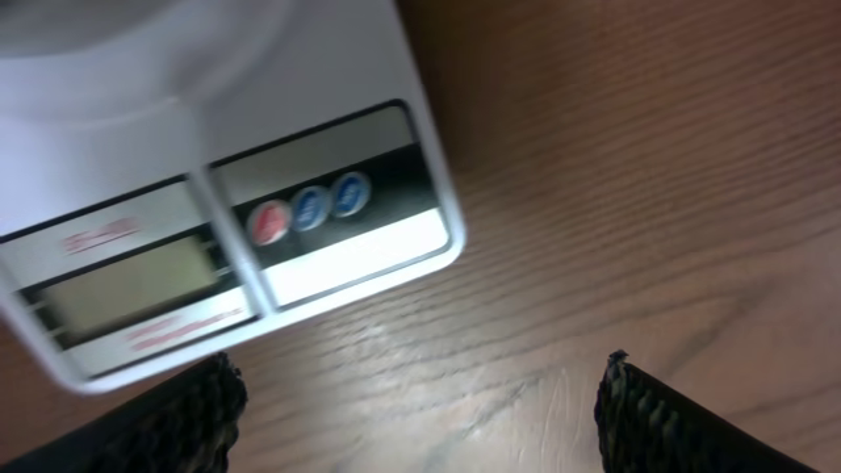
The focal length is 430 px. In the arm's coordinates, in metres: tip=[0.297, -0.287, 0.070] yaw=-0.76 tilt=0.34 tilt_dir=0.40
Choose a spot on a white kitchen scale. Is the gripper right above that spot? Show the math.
White kitchen scale: at (229, 197)
Where the gripper would land: (394, 293)
Gap right in the image ≈ -0.056 m
Gap up in the image ≈ 0.040 m
Image right, in the arm's axes = (cos(yaw), sin(yaw)) = (cos(-0.76), sin(-0.76)) = (0.725, -0.689)
Image up, in the arm's axes = (-sin(yaw), cos(yaw)) = (0.689, 0.725)
Move = gap right * image right + gap up * image up = -0.056 * (0.725, -0.689) + 0.040 * (0.689, 0.725) = (-0.013, 0.068) m
New position = tip + move = (0.297, -0.287) + (-0.013, 0.068) = (0.284, -0.219) m
Length of the move = sqrt((-0.013)^2 + 0.068^2) = 0.069 m
Lined up (within 0.02 m)? 0.069 >= 0.02, so no
